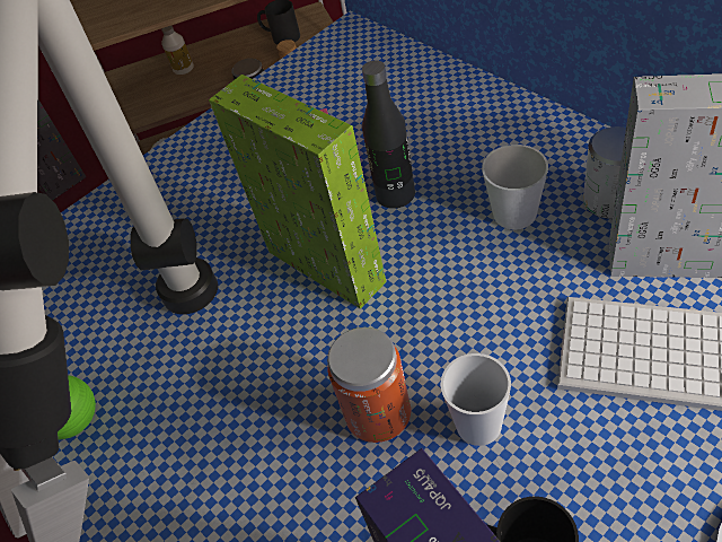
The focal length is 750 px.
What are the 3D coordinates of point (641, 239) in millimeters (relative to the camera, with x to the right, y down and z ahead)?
(345, -38, 920)

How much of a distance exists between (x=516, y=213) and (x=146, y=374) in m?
0.54

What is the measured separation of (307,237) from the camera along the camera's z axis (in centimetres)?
97.1

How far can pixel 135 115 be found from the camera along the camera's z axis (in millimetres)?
2062

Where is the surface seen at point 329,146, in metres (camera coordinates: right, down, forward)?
(-0.033, -0.133, 0.807)

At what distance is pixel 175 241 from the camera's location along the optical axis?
0.97 meters

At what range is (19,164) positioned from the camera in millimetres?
521

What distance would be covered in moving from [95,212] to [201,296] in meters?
0.30

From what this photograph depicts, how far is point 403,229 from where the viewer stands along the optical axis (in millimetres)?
1092

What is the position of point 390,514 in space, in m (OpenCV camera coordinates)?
(0.021, 0.169, 0.525)

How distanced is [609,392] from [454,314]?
8.67 inches

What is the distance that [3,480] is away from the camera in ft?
2.02

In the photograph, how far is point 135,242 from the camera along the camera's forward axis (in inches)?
38.29

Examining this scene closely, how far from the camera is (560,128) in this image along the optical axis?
1.17 metres

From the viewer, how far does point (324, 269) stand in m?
1.00

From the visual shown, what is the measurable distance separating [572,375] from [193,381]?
47.9 centimetres

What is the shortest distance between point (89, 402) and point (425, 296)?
44.7 centimetres

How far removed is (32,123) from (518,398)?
1.984 feet
